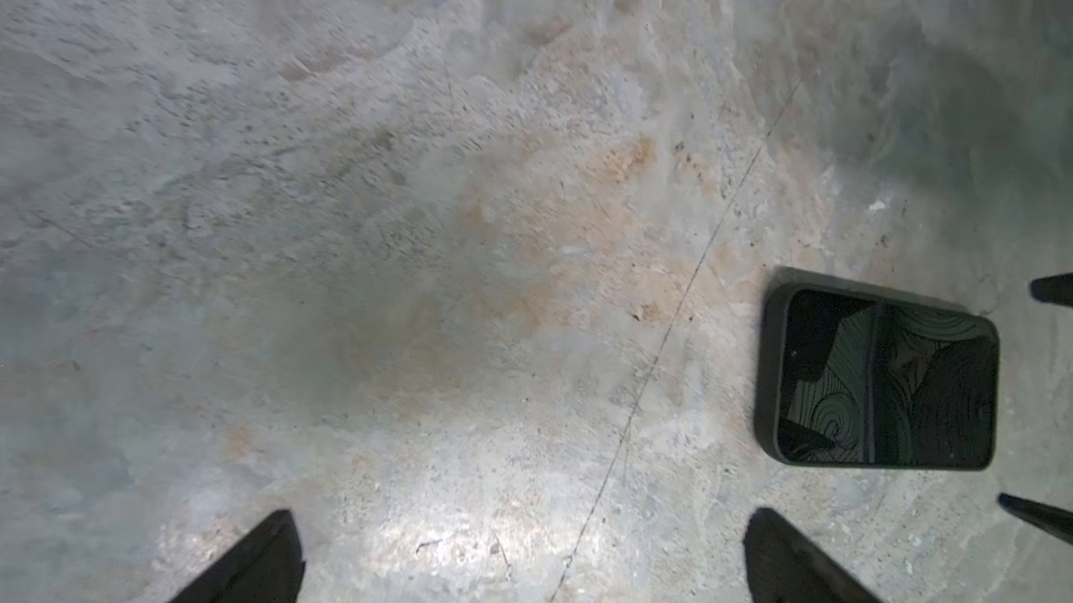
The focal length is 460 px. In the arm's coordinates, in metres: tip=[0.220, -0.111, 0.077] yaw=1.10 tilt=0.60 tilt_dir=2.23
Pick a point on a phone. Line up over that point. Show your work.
Phone: at (877, 371)
Where the gripper would land: (455, 436)
Offset right in the image ≈ 0.198 m
Offset up in the image ≈ 0.014 m
Image right, in the arm's axes = (cos(yaw), sin(yaw)) = (cos(1.10), sin(1.10)) = (0.454, 0.891)
Image up, in the arm's axes = (-sin(yaw), cos(yaw)) = (-0.891, 0.454)
Move = offset right * image right + offset up * image up = 0.198 * (0.454, 0.891) + 0.014 * (-0.891, 0.454) = (0.077, 0.183) m
Goal = tip + move = (0.220, -0.111) + (0.077, 0.183) = (0.297, 0.072) m
Distance to move = sqrt(0.077^2 + 0.183^2) = 0.199 m
Already lined up (within 0.02 m)? 0.199 >= 0.02, so no
